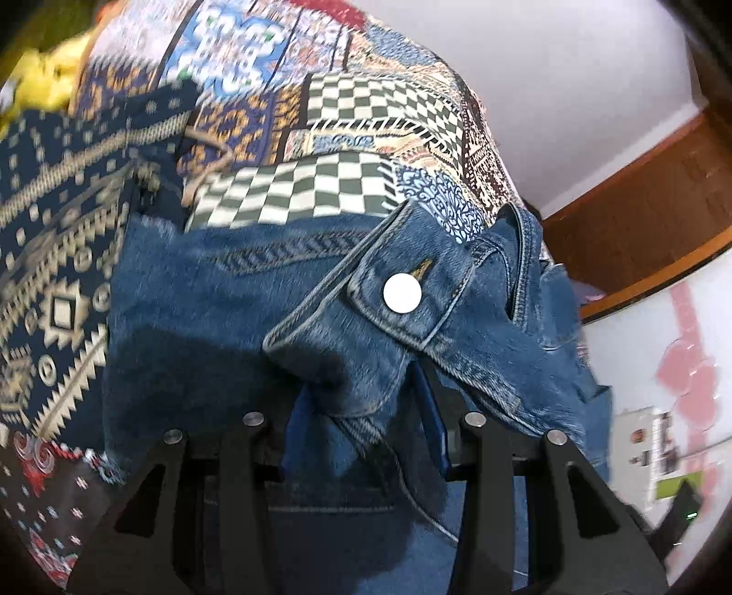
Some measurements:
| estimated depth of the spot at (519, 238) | 163 millimeters |
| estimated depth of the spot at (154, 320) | 75 millimeters |
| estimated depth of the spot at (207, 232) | 99 millimeters |
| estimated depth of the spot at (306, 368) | 93 millimeters |
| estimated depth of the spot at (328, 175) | 158 millimeters |
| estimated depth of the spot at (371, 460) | 96 millimeters |
